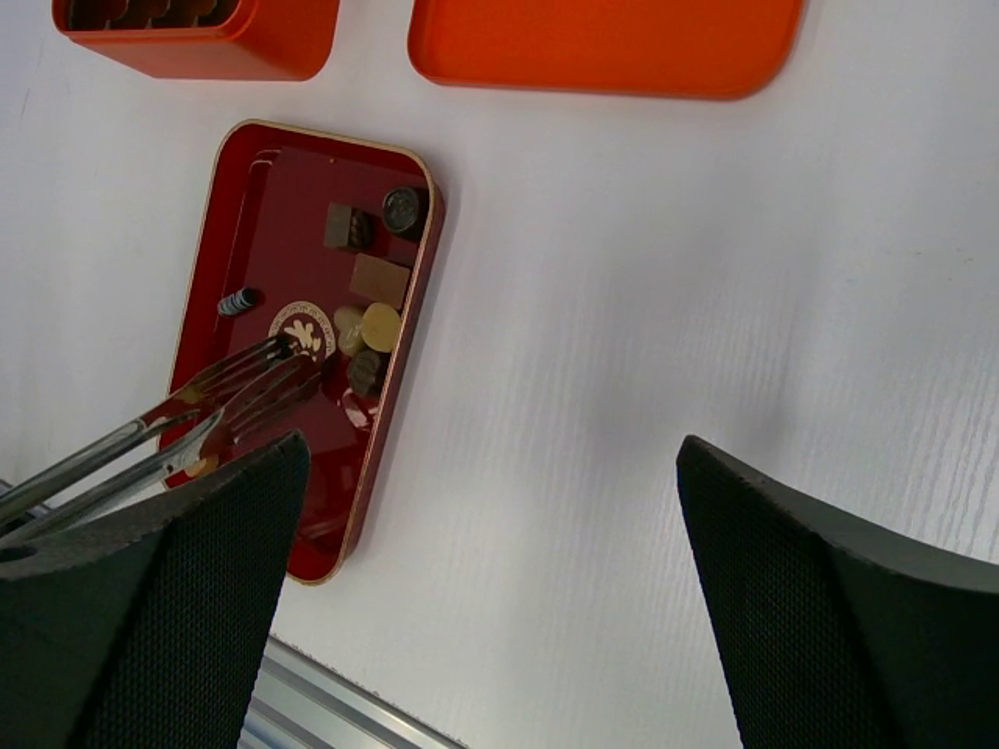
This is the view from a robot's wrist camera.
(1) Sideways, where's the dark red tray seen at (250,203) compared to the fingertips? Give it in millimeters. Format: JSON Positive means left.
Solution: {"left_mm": 154}
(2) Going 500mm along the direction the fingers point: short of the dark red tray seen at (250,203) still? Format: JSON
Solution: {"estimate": false}
